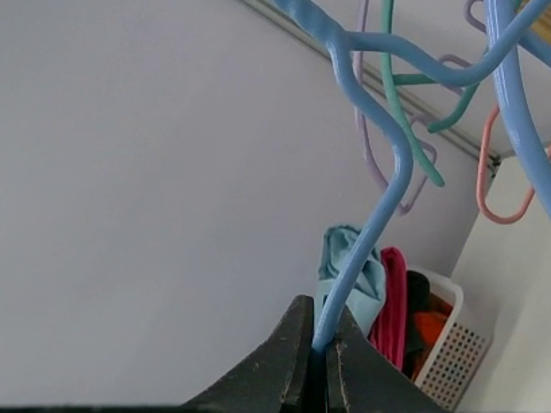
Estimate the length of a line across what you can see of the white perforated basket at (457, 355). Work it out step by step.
Actual size ≈ 19.1 cm
Opposite edges: (449, 278), (455, 405)
Size in the image = √((455 - 449)² + (405 - 278)²) = 127 px
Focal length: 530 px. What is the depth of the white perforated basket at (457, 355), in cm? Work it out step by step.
Depth = focal length × actual size / size in the image = 530 × 19.1 / 127 = 79.7 cm
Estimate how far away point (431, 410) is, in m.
0.07
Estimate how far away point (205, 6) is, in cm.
95.5
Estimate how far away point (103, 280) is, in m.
0.90
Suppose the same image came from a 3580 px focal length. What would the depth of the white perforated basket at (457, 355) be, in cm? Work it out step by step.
Depth = focal length × actual size / size in the image = 3580 × 19.1 / 127 = 538.4 cm
